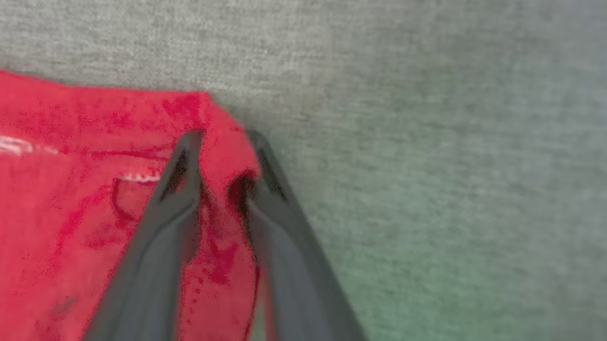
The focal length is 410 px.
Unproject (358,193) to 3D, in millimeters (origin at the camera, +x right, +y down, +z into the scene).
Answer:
(12, 5, 96)

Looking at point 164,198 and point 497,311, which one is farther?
point 497,311

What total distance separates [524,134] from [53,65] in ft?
0.364

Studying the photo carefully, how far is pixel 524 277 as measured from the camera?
3.92 inches

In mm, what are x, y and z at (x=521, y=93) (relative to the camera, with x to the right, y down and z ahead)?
(46, -17, 94)

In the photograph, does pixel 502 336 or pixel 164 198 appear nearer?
pixel 164 198

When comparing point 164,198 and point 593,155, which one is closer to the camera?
point 164,198

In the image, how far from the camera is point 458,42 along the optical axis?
9.2 cm

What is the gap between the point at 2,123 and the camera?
87 mm

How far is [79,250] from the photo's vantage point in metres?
0.090

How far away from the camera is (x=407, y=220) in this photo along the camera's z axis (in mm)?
97

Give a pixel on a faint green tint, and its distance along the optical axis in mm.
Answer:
[431, 320], 100 mm

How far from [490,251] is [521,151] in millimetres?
23

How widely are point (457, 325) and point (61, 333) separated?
92 mm

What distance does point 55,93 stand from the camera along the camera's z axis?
0.087 meters

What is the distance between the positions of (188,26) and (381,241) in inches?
2.63

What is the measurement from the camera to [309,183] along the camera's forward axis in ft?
0.312

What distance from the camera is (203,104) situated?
0.090 metres
